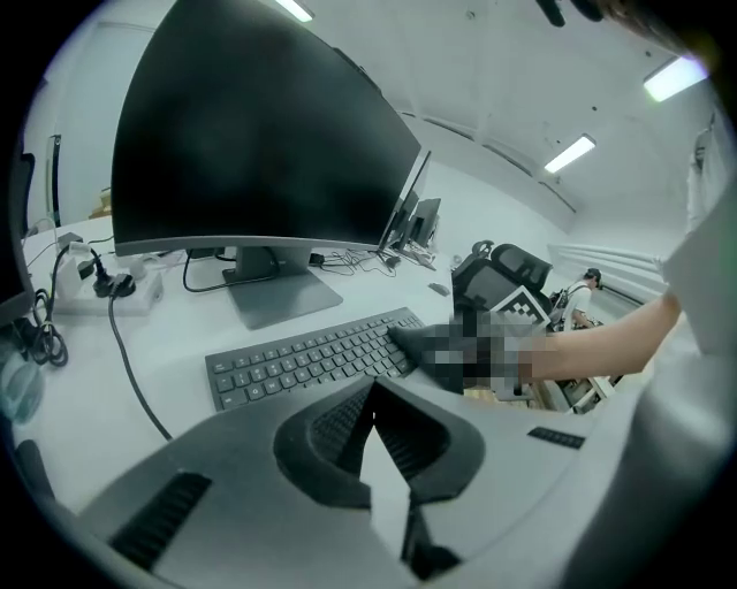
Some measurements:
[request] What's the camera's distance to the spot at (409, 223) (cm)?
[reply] Depth: 122.6 cm.
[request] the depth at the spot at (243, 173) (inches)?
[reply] It's 6.5 in away.
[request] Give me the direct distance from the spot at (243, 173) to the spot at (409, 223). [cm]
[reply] I get 120.6 cm.
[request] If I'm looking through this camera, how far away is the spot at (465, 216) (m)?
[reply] Estimated at 3.271 m.
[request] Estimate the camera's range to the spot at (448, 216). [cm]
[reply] Close to 339.4 cm.
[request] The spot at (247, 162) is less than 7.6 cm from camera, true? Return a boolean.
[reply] false
